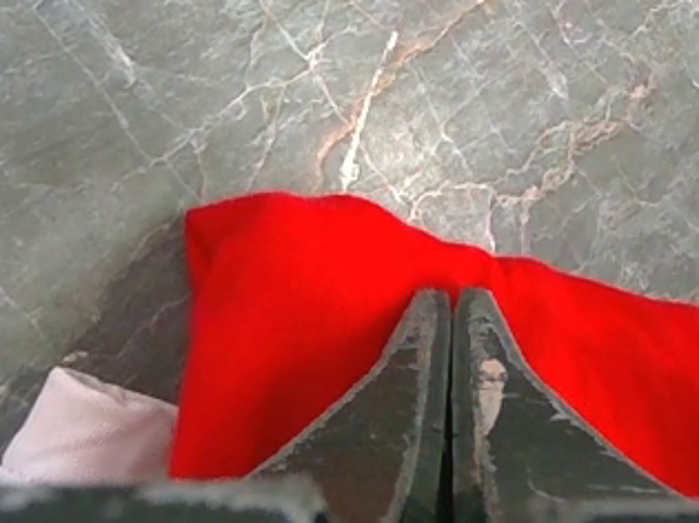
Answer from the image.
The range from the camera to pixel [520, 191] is 192 mm.
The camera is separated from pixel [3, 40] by 147 mm.
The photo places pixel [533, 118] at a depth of 196 mm.
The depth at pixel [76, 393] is 148 mm.
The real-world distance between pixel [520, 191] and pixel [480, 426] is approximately 107 mm.
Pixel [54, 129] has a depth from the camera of 150 mm.
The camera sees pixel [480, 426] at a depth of 92 mm.
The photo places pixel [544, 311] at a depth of 159 mm.
